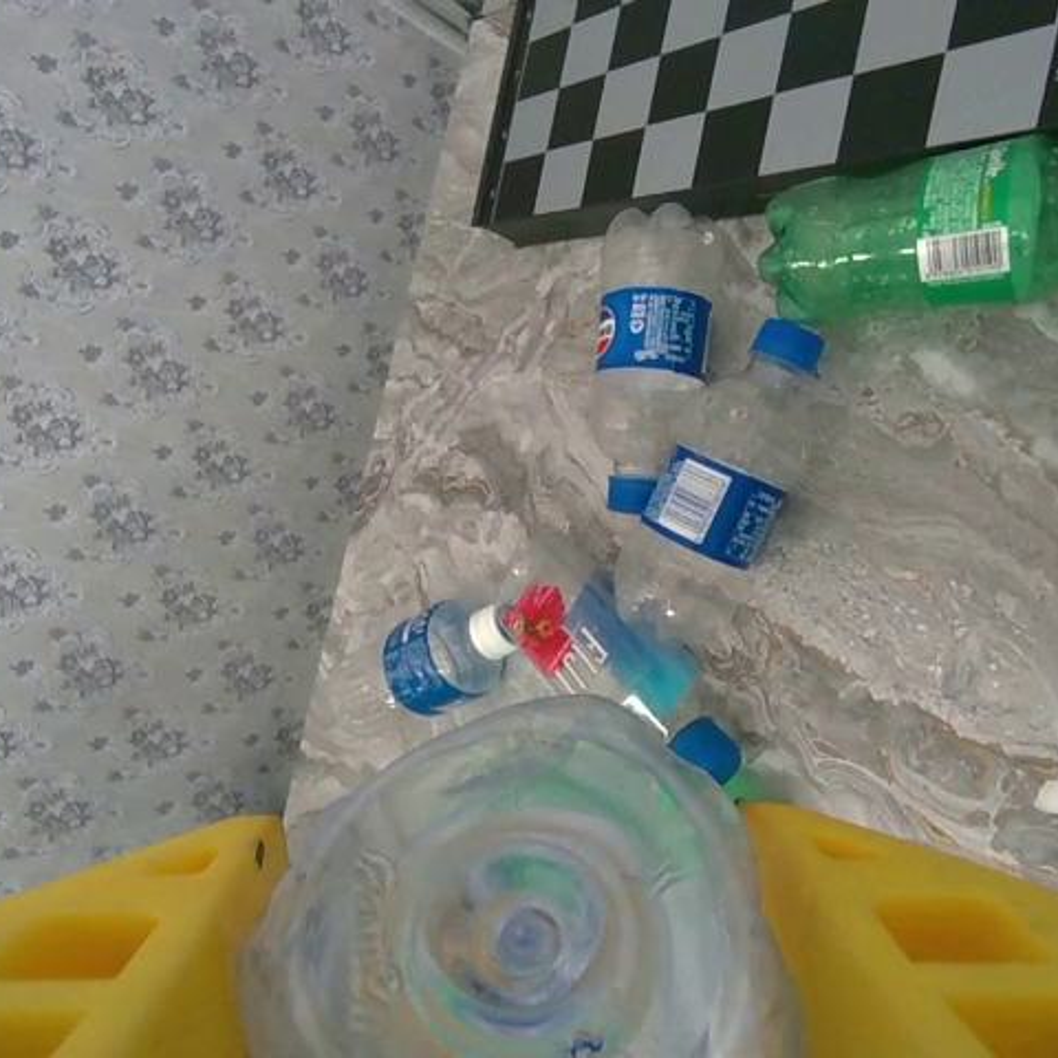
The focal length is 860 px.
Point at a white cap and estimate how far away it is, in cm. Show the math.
Location: (492, 644)
Edge pixels: (475, 611), (503, 658)
Size in the image = sqrt((503 - 475)**2 + (658 - 611)**2) = 55 px
Actual size ~ 3.2 cm
Distance from the camera = focal length * actual size / size in the image = 860 * 3.2 / 55 = 50.0 cm
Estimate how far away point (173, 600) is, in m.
0.68
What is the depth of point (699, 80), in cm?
44.4
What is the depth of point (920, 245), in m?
0.33
